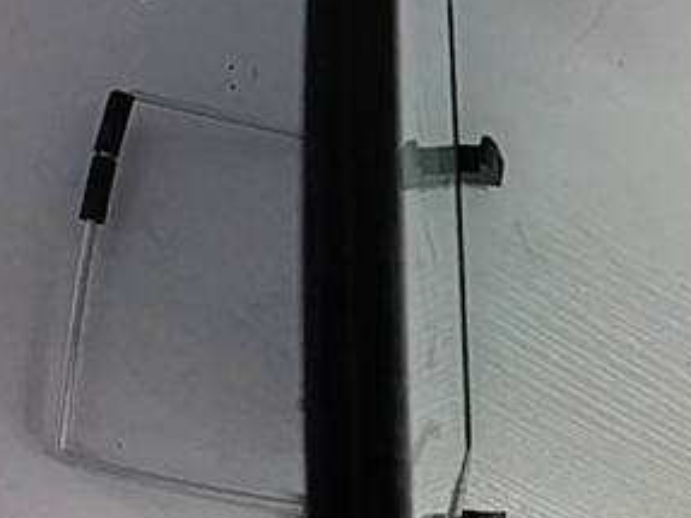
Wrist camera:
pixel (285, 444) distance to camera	31.4 cm
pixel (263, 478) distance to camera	30.8 cm
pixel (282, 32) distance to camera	36.9 cm
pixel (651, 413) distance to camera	35.1 cm
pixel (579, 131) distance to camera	39.0 cm
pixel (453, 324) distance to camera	34.3 cm
